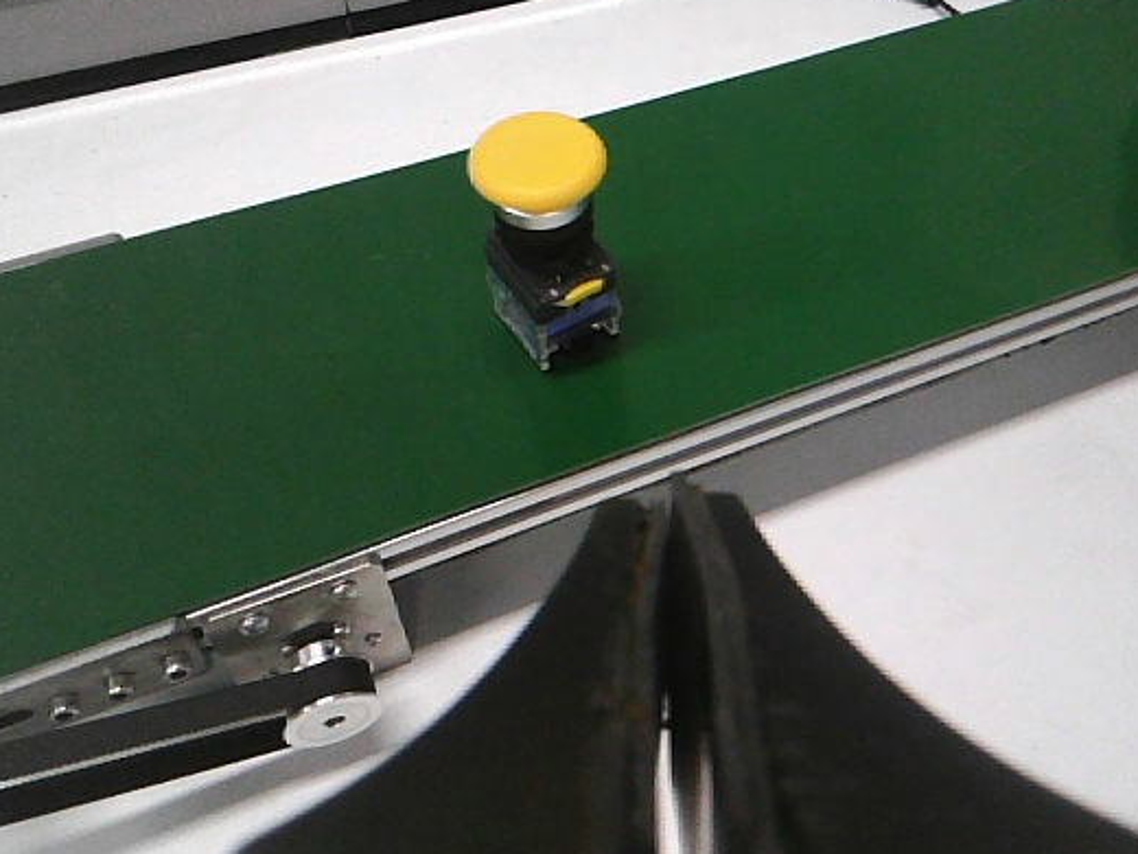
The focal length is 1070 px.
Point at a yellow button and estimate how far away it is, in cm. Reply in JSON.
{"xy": [541, 160], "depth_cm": 28.5}
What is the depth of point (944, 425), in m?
0.407
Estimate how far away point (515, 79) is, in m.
0.537
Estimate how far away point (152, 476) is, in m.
0.315
